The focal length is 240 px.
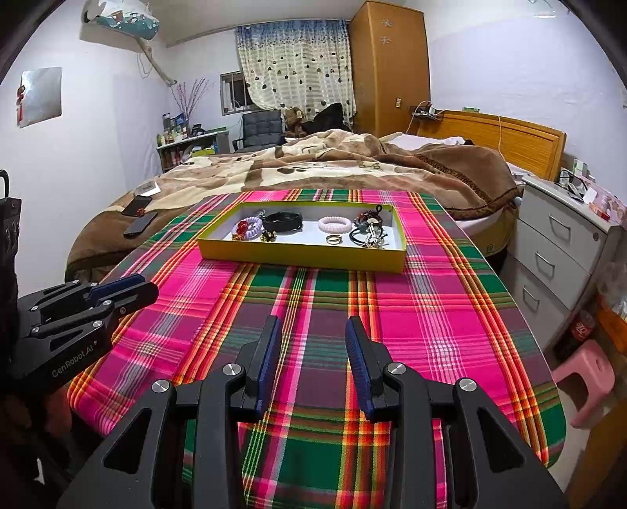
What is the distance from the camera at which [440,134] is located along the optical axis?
153.9cm

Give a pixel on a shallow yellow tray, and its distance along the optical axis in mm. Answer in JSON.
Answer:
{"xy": [302, 257], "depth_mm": 296}

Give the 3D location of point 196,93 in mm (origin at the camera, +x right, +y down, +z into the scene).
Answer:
(-1367, -2019, 2108)

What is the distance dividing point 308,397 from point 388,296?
0.14 metres

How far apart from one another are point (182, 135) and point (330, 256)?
9.128 feet

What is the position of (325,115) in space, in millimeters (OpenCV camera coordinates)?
(160, -1660, 2346)

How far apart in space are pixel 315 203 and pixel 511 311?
34.7cm

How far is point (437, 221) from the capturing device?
408 millimetres

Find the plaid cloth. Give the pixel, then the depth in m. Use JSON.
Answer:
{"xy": [392, 313], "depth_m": 0.228}

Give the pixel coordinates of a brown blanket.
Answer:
[333, 161]

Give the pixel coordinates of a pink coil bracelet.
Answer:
(335,224)

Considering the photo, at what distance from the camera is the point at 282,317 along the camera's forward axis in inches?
9.18

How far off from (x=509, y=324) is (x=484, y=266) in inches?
4.52

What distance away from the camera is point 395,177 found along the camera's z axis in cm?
87.3

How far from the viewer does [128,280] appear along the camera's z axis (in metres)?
0.16

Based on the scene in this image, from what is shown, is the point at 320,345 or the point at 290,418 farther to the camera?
the point at 320,345

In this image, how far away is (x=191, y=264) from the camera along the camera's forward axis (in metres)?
0.32

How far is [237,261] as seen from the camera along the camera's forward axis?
0.32 m

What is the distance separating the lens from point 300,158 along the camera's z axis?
1216 mm

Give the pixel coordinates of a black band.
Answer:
(283, 221)

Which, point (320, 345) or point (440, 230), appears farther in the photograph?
point (440, 230)

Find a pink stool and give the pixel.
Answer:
(588, 376)

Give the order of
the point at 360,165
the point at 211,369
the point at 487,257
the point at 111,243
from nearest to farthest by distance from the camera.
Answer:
the point at 211,369 < the point at 111,243 < the point at 487,257 < the point at 360,165
